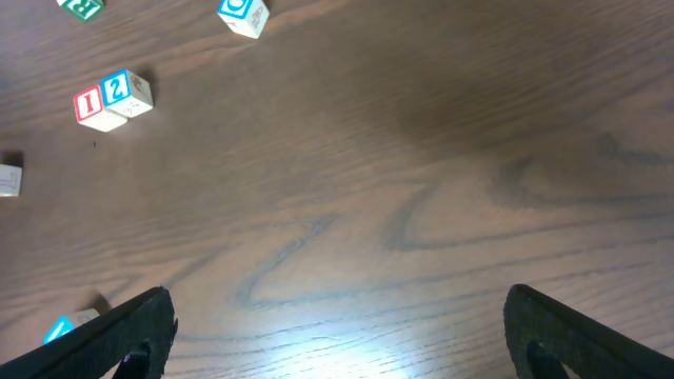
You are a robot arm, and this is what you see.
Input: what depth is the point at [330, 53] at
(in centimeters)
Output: The point at [330, 53] sits about 30.7 cm away.
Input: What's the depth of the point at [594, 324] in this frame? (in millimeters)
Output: Depth: 68 mm.
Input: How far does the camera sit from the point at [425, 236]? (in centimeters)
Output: Estimated at 26.7 cm.
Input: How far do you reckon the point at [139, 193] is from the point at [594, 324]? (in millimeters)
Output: Looks like 354 mm.
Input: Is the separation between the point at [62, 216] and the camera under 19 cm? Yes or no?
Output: no
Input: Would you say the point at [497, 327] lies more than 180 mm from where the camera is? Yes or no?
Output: yes
